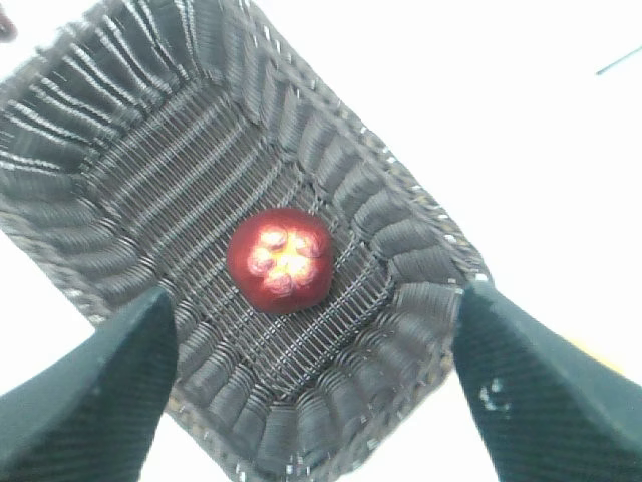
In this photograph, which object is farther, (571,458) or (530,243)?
(530,243)

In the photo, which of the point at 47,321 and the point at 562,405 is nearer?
the point at 562,405

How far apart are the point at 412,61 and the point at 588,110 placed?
135mm

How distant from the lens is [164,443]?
12.34 inches

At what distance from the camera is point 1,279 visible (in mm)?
322

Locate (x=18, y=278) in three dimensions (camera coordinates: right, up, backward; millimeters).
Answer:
(-198, -36, -323)

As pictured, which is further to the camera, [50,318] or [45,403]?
[50,318]

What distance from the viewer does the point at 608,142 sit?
1.200 feet

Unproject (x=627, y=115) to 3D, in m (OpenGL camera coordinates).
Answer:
(0.227, 0.080, -0.371)

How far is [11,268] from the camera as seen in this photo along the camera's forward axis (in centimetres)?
32.3

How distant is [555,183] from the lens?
0.36 m

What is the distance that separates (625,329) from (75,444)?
38.2cm

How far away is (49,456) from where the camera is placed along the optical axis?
65mm

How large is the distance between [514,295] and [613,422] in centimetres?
30.5

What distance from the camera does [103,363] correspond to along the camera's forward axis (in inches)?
3.33

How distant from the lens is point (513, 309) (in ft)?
0.34

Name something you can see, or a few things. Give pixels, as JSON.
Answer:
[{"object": "apple", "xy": [279, 259]}, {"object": "basket", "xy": [121, 91]}]
